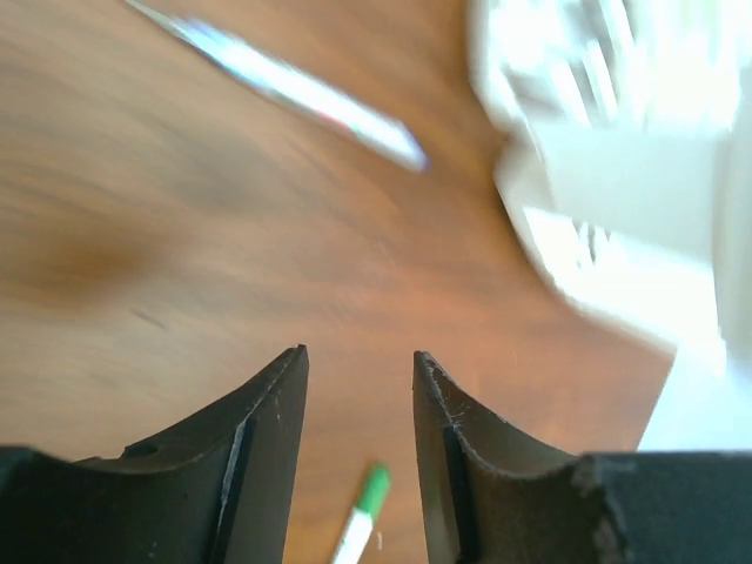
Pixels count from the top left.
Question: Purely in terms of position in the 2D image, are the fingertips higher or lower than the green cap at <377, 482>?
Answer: higher

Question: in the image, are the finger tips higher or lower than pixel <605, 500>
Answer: higher

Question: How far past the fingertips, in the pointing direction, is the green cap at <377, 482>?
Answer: 1.8cm

